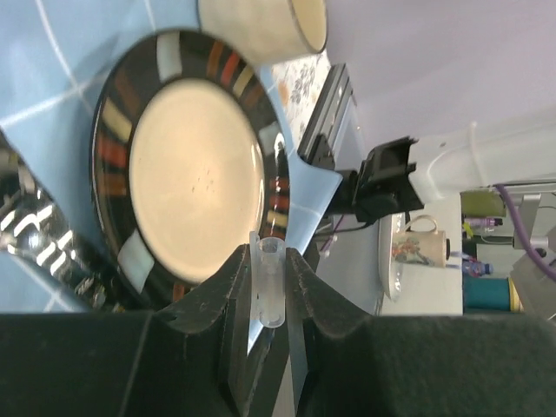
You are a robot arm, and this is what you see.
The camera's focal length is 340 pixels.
Operator: Which would the camera see as farther away: pixel (188, 48) or pixel (370, 234)? Tell me briefly.
Robot: Pixel (370, 234) sits farther back.
Operator: What's the z-distance of pixel (370, 137) from the camera in m? Tell me briefly.
Robot: That's 0.734 m.
Operator: Is pixel (138, 143) less than 0.1 m out from the lens? Reply YES or NO.
Robot: NO
Operator: From the viewpoint of this shot, is pixel (484, 88) under 0.8 m away? Reply YES or NO.
Robot: YES
Operator: I need to know which of pixel (427, 34) and pixel (415, 358) is farther from the camera. Tell me briefly.
Robot: I think pixel (427, 34).
Operator: Calculate the distance from pixel (415, 358) to pixel (188, 48). Use m. Tell me briefly.
Robot: ~0.253 m
Operator: How far do you reckon pixel (484, 88) is from pixel (138, 143) in m? Tell me briefly.
Robot: Estimated: 0.608 m.
